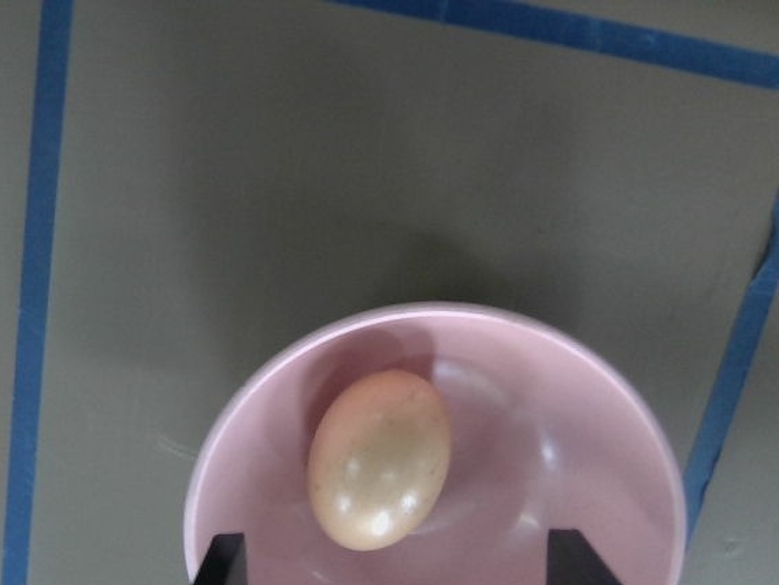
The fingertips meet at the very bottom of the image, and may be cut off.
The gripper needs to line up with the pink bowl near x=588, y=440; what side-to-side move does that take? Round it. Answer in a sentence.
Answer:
To line the gripper up with the pink bowl near x=588, y=440, it needs to move 6cm to the right.
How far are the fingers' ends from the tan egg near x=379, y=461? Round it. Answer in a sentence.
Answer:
Right now, the tan egg near x=379, y=461 is 3cm from the gripper tips.
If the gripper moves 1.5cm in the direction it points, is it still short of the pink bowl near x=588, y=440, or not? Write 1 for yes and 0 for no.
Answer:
1
